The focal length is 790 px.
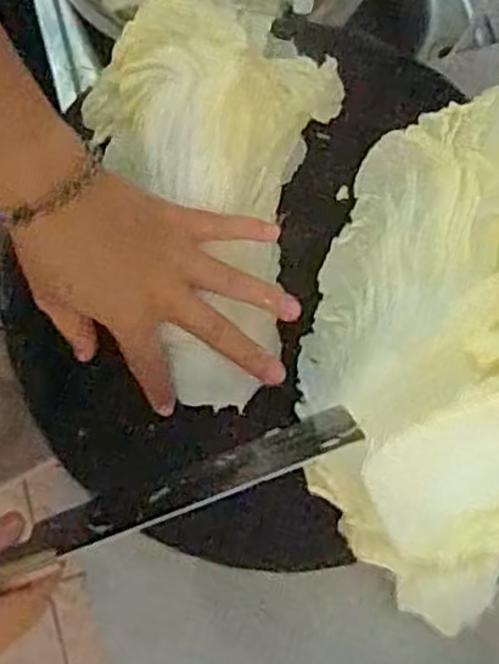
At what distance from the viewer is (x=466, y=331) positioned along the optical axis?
444 mm

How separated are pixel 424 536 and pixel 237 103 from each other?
251 mm

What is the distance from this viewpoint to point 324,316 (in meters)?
0.47

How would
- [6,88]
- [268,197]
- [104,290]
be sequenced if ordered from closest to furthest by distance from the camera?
[6,88], [104,290], [268,197]

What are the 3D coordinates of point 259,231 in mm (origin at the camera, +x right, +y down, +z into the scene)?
(5, -56, 431)

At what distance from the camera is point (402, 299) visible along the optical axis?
1.554ft

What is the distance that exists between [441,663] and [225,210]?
0.30 meters

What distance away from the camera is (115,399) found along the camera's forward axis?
0.47 metres

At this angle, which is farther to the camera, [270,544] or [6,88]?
[270,544]

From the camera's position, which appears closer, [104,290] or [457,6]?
[104,290]

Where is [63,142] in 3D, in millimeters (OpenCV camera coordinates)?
(-90, -91, 371)

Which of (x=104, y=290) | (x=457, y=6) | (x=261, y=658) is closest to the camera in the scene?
(x=104, y=290)

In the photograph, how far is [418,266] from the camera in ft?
1.56

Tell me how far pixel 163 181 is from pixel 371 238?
13.1 cm

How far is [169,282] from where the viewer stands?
0.41 meters

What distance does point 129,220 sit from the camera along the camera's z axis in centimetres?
40.5

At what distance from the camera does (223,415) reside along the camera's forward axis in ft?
1.54

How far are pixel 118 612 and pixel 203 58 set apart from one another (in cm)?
33.9

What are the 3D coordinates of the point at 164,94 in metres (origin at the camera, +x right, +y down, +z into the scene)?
(-0.048, -0.135, 0.435)

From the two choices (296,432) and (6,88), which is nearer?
(6,88)

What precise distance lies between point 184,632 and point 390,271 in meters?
0.26

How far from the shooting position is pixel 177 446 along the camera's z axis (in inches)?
18.50
